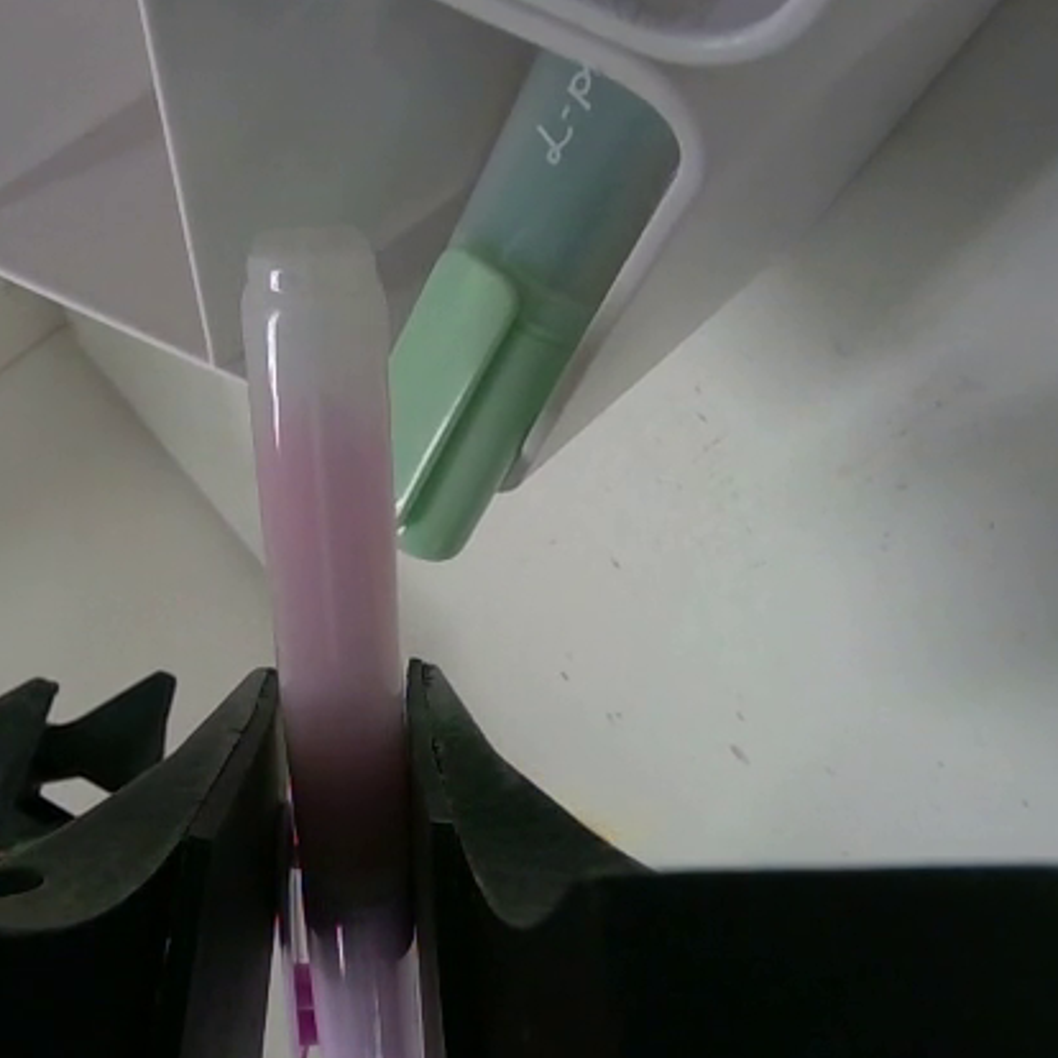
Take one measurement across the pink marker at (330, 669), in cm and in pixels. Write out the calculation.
Actual span ~ 1.4 cm
Opposite edges: (279, 672), (401, 667)
Span in pixels = sqrt((401 - 279)**2 + (672 - 667)**2) = 122 px
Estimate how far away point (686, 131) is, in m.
0.079
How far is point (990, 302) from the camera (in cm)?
15.2
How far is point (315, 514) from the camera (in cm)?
10.2
